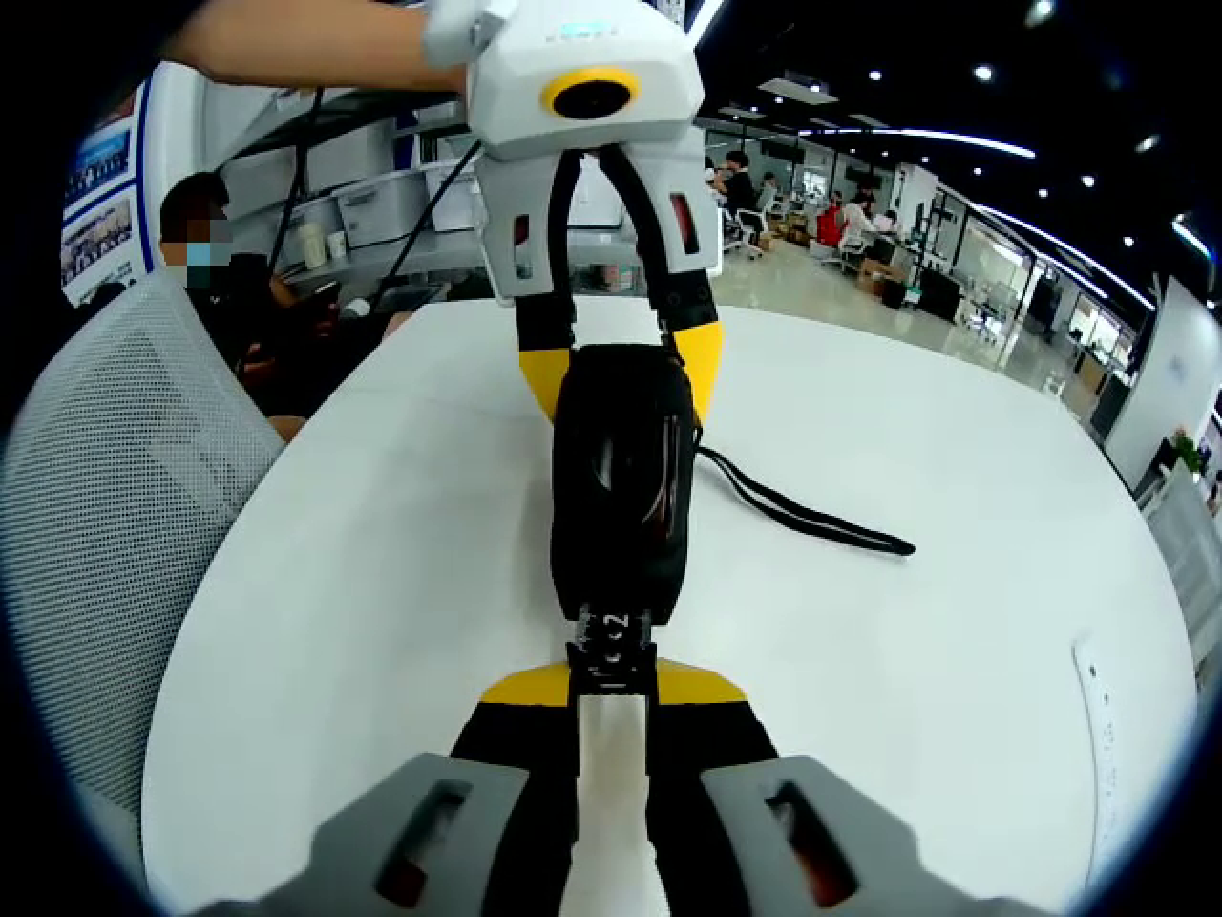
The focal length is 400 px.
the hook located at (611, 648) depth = 0.108 metres
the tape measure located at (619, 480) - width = 0.041 metres
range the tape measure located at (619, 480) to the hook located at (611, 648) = 0.048 metres
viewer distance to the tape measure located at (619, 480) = 0.112 metres
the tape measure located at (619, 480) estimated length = 0.086 metres
